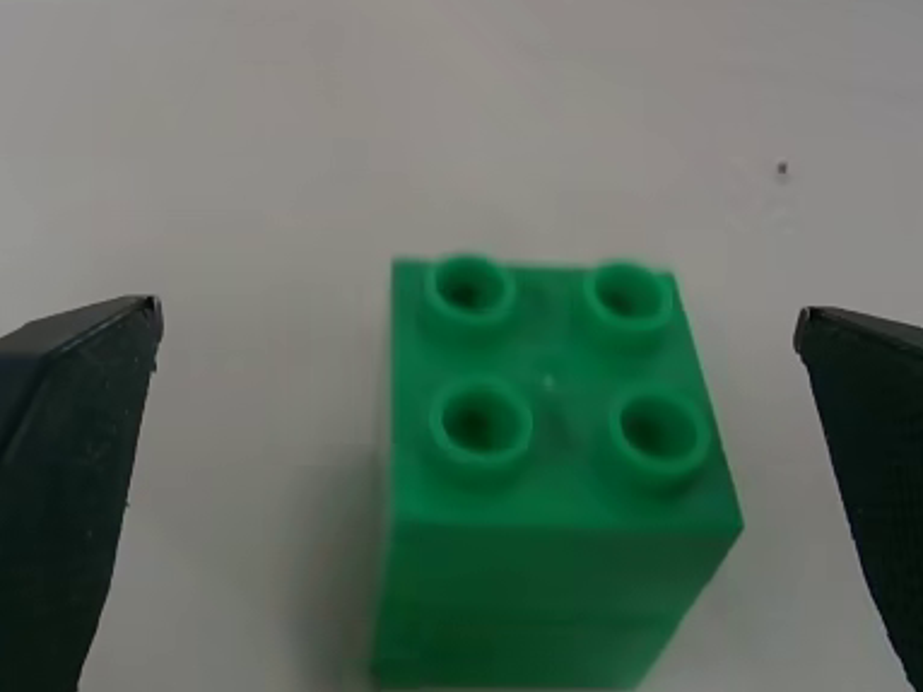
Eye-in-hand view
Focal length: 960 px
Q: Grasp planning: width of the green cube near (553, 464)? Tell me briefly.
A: Somewhere near 3.3 centimetres.
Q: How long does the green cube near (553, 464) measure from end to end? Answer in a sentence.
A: I'd guess 4.9 centimetres.
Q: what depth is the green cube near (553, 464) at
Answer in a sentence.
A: The camera is 9.2 centimetres from the green cube near (553, 464).
